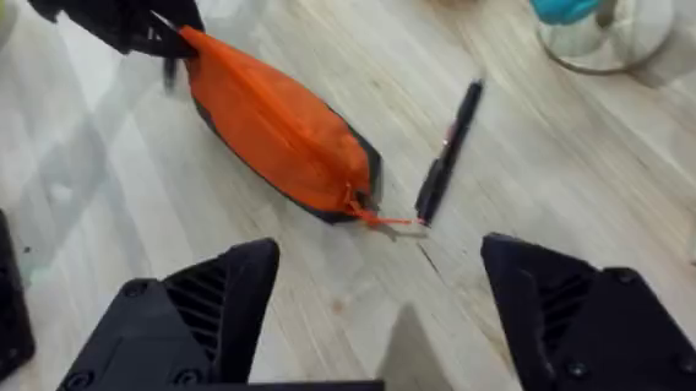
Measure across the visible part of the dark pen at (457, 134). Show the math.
Physical size ≈ 13.7 cm
Edge pixels: (419, 221), (482, 80)
Size in the image = √((482 − 419)² + (221 − 80)²) = 154 px
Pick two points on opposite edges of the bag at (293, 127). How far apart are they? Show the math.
Physical size ≈ 8.2 cm
Edge pixels: (256, 172), (318, 98)
Size in the image = √((318 − 256)² + (172 − 98)²) = 97 px
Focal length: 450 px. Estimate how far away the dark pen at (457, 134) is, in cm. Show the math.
Distance from the camera = focal length × physical size ÷ size in the image = 450 × 13.7 ÷ 154 = 40.0 cm
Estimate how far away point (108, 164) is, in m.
0.500
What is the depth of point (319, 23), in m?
0.469
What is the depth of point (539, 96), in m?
0.371
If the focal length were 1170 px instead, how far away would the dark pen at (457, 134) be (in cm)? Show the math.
Distance from the camera = focal length × physical size ÷ size in the image = 1170 × 13.7 ÷ 154 = 104.1 cm
